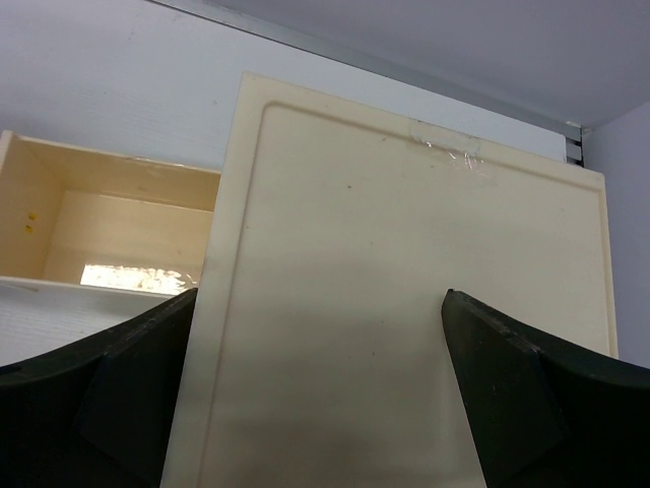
### Which is farther from the spot the photo was taken from, the surface at column 434, row 120 or the surface at column 312, row 119? Use a full sentence.
Between the surface at column 434, row 120 and the surface at column 312, row 119, the one lying at greater depth is the surface at column 434, row 120.

### Which one is closer to the lens, the surface at column 382, row 434 or the surface at column 588, row 410, in this image? Use a full sentence.
When the surface at column 382, row 434 and the surface at column 588, row 410 are compared by distance to the camera, the closer is the surface at column 588, row 410.

### The surface at column 466, row 19 farther than the surface at column 344, row 386 by? Use a full sentence.
Along the optical axis, the surface at column 466, row 19 is offset behind the surface at column 344, row 386 by 278mm.

